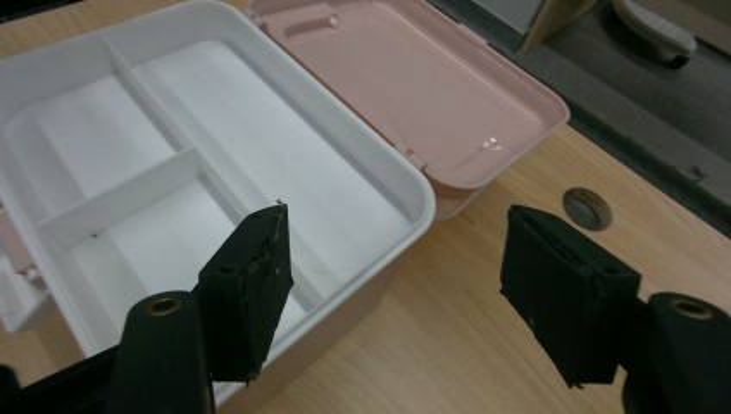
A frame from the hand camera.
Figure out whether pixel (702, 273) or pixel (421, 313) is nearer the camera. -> pixel (421, 313)
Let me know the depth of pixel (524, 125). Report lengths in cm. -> 28.4
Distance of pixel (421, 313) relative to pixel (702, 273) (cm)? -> 26.6
